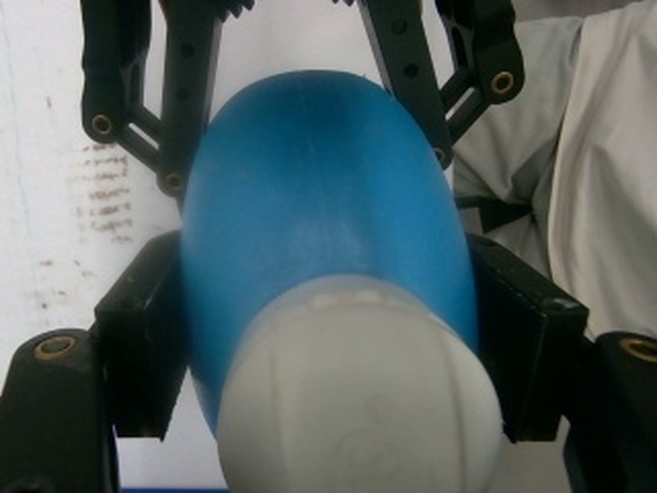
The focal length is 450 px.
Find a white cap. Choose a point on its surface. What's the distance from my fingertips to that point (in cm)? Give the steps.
Where the fingertips would meet: pixel (313, 276), depth ~ 11.4 cm
White cap: pixel (360, 403), depth ~ 5.4 cm
Ahead = object depth - fingertip depth = 5.4 - 11.4 = -6.0 cm
Right of the fingertips ~ 0.1 cm
Down from the fingertips ~ 1.1 cm
Distance = sqrt(ahead**2 + right**2 + down**2) = sqrt((-6.0)**2 + 0.1**2 + 1.1**2) = 6.1 cm
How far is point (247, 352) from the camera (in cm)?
6.1
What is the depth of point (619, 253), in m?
0.382
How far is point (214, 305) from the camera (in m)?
0.080
